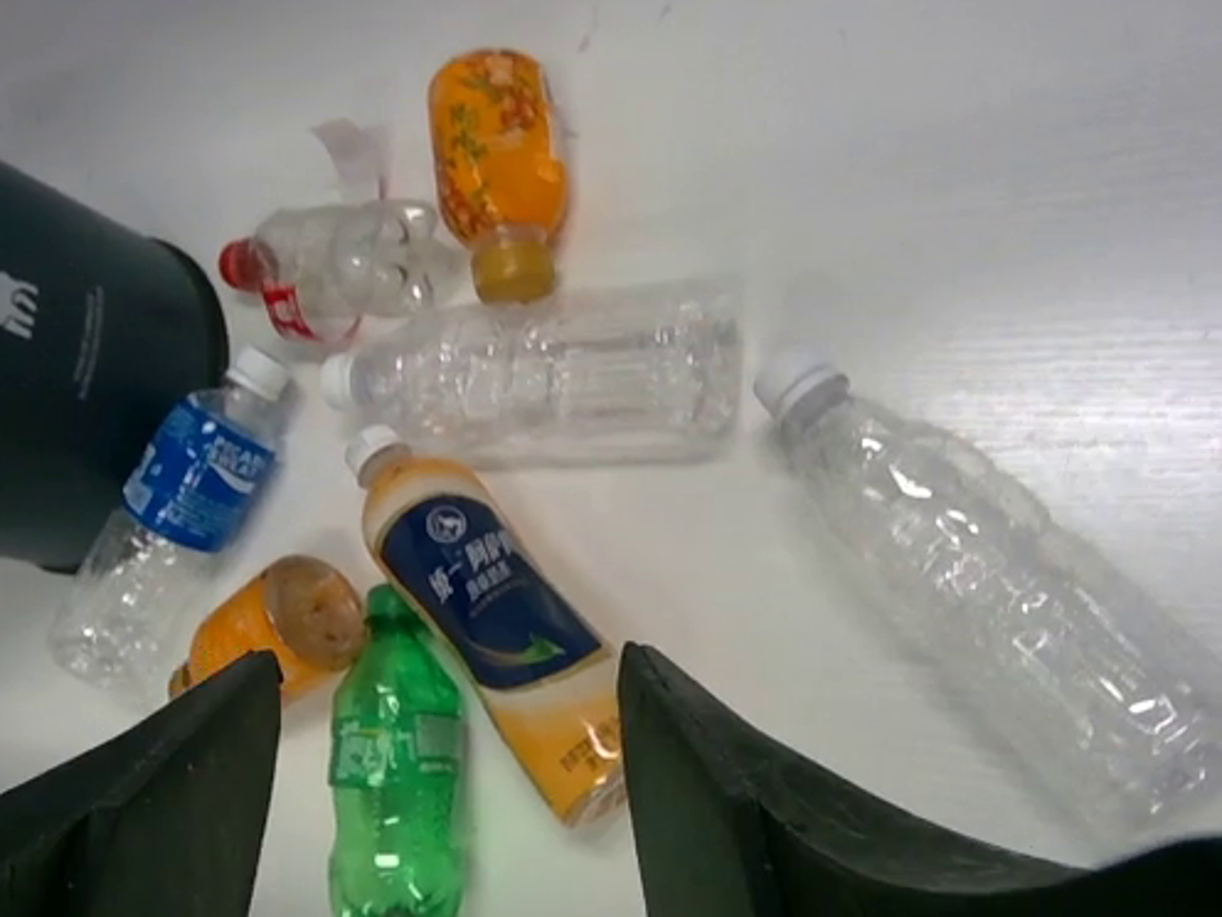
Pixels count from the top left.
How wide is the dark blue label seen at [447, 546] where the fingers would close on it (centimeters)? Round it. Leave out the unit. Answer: 5
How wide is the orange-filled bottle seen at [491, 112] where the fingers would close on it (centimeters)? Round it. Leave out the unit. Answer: 6
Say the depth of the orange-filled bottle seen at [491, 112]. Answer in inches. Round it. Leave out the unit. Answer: 18
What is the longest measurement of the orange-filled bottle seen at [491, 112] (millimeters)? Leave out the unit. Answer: 122
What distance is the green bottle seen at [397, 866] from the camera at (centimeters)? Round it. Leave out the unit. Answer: 43
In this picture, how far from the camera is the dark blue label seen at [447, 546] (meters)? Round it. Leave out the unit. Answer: 0.43
